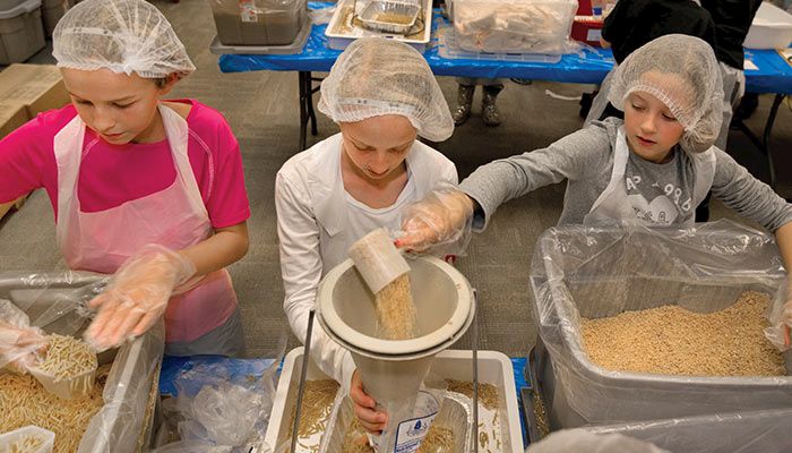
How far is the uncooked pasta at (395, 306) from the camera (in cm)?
87.3
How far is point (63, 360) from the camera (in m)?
1.001
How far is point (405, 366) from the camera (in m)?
0.844
